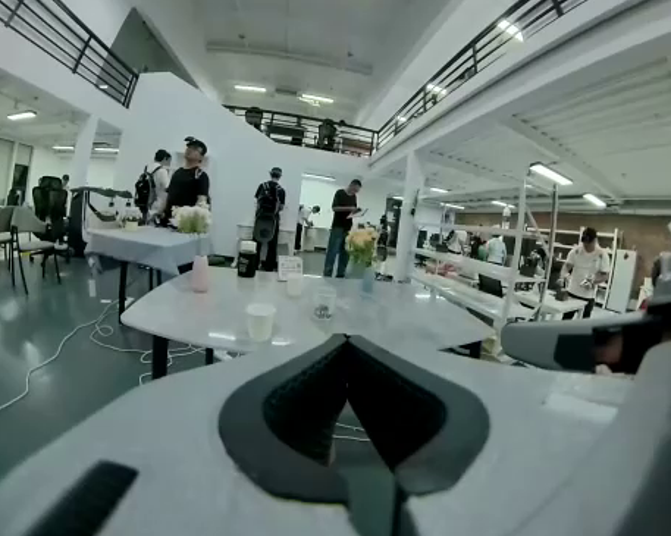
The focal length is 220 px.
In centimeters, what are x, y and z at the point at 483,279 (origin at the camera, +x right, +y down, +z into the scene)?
(211.4, 23.4, 284.3)

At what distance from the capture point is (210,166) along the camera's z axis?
329.9 centimetres

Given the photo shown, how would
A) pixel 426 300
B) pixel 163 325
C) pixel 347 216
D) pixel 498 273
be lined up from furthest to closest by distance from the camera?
1. pixel 347 216
2. pixel 498 273
3. pixel 426 300
4. pixel 163 325

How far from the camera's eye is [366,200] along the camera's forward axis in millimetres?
5618

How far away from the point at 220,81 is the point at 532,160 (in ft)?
26.482

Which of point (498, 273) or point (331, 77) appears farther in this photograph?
point (331, 77)

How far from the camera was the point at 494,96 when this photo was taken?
152.3 centimetres

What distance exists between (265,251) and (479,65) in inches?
164.80

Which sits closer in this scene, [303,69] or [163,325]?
[163,325]

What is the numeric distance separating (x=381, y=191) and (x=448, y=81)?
3285 millimetres

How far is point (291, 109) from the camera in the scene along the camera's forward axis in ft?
17.509

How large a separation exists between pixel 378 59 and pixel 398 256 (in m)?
5.140

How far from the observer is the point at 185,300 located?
2.121 ft

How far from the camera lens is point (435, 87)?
265.8cm

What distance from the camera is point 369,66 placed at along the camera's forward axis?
4457 millimetres

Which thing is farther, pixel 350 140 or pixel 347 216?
pixel 350 140

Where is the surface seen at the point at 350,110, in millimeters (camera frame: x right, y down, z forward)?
(401, -4683, 5592)

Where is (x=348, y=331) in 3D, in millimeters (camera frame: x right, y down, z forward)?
(37, 182, 639)

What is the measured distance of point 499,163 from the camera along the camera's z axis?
3.435 metres

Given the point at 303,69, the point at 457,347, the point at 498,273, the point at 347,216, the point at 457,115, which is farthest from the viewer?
the point at 303,69

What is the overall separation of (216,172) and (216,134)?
0.715m

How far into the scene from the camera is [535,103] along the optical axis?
1.293 meters

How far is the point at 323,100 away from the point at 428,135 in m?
4.318
